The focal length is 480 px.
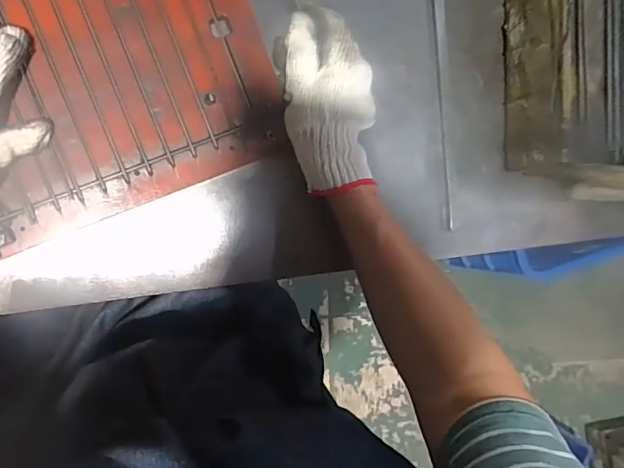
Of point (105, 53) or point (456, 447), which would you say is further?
point (105, 53)

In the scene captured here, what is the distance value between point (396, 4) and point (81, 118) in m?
0.300

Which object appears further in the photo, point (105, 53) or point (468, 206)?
point (468, 206)

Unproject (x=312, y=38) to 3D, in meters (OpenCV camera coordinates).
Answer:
(-0.001, -0.151, 0.371)

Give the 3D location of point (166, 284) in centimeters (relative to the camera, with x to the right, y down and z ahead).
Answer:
(-13.0, 4.5, 41.0)

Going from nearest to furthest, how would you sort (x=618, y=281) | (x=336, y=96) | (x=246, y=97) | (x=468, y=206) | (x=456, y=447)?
1. (x=456, y=447)
2. (x=336, y=96)
3. (x=246, y=97)
4. (x=468, y=206)
5. (x=618, y=281)

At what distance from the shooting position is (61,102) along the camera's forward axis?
36.4 cm

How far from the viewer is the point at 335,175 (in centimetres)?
39.0

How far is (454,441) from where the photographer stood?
0.330 metres

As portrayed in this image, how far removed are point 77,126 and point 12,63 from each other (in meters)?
0.064

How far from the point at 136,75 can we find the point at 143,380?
25.6cm

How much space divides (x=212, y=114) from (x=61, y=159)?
130 millimetres

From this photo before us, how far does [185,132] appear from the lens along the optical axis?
0.394 meters

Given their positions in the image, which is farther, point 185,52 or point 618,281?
point 618,281

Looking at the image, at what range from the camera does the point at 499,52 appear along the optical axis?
1.606ft

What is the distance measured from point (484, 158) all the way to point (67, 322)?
482 millimetres

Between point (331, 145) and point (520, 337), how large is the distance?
111.9 cm

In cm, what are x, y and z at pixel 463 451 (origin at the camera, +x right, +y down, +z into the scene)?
(9.4, 13.9, 32.2)

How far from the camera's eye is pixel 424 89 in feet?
1.507

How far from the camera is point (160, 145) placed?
1.275ft

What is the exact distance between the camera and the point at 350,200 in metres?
0.389

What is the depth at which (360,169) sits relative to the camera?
40.1cm

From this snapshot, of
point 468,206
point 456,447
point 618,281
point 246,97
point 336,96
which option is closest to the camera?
point 456,447
